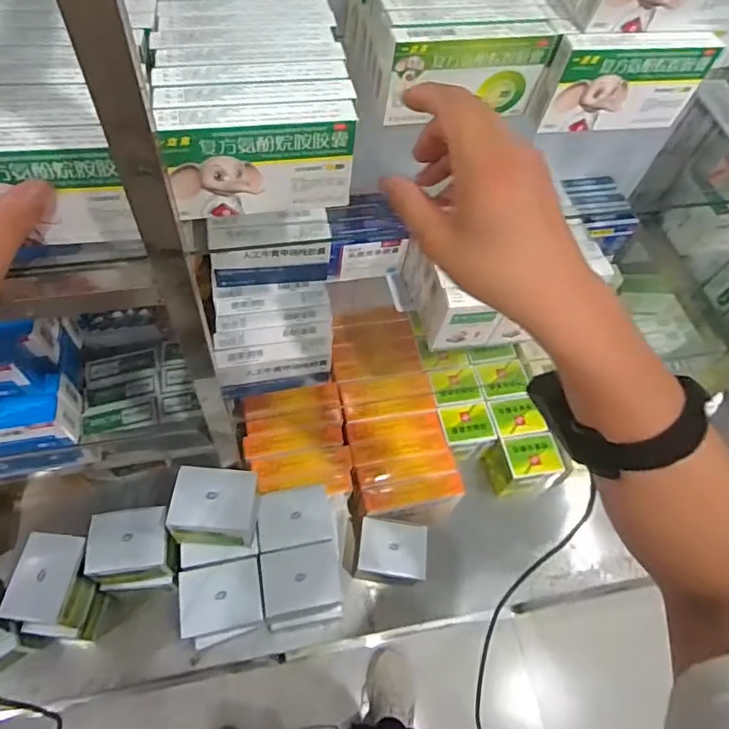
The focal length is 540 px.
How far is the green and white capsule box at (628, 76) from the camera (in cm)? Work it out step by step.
Endpoints: (539, 82), (703, 80)
Actual size: about 13.7 cm
Apparent size = sqrt((703 - 539)^2 + (82 - 80)^2) = 164 px
Distance = focal length * actual size / apparent size = 540 * 13.7 / 164 = 45.1 cm
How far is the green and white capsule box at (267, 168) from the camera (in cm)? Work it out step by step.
Endpoints: (160, 157), (354, 145)
Actual size: about 13.1 cm
Apparent size = sqrt((354 - 160)^2 + (157 - 145)^2) = 194 px
Distance = focal length * actual size / apparent size = 540 * 13.1 / 194 = 36.5 cm
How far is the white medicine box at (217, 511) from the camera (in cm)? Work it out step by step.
Endpoints: (168, 507), (257, 507)
Actual size: about 11.1 cm
Apparent size = 257 - 168 = 89 px
Distance = focal length * actual size / apparent size = 540 * 11.1 / 89 = 67.3 cm
